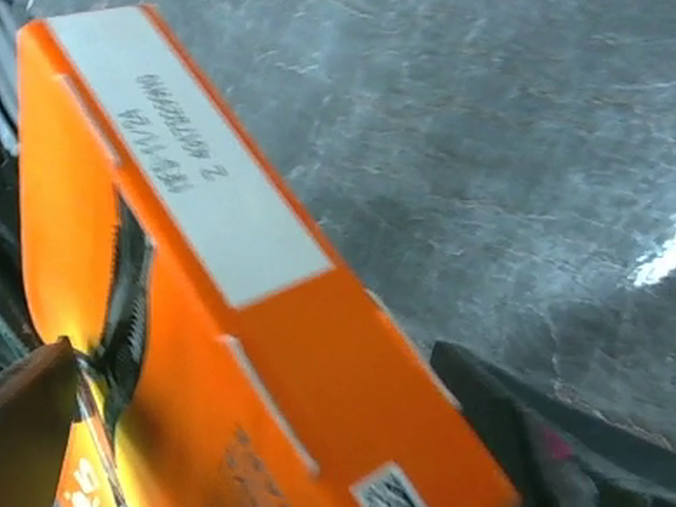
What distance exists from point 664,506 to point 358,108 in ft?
0.83

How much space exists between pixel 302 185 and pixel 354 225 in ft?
0.13

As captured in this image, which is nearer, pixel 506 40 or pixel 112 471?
pixel 112 471

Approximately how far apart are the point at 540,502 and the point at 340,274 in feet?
0.14

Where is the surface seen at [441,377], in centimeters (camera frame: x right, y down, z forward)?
(2.1, 2.6, 14.3)

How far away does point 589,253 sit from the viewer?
0.747 ft

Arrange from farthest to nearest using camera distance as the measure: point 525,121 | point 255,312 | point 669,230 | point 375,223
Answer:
1. point 375,223
2. point 525,121
3. point 669,230
4. point 255,312

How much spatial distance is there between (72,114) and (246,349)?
0.05 meters

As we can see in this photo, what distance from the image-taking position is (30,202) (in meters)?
0.13

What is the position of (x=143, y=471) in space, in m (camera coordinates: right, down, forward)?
(-0.040, 0.045, 0.136)

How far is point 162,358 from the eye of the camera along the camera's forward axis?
0.341ft

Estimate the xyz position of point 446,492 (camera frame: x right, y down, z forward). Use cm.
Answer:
(1.2, 2.8, 8.0)

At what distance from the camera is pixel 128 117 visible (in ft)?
0.32

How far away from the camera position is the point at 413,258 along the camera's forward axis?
273 millimetres

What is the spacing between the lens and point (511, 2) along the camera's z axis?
0.26 metres

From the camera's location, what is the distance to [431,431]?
8.3cm

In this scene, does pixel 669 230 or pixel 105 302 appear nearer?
pixel 105 302

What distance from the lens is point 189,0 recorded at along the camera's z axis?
0.41 m

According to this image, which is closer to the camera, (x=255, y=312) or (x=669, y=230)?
(x=255, y=312)

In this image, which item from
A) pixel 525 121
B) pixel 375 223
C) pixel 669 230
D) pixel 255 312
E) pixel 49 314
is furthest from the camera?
pixel 375 223

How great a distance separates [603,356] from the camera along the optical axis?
22.0cm

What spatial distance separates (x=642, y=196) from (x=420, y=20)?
11.9 cm
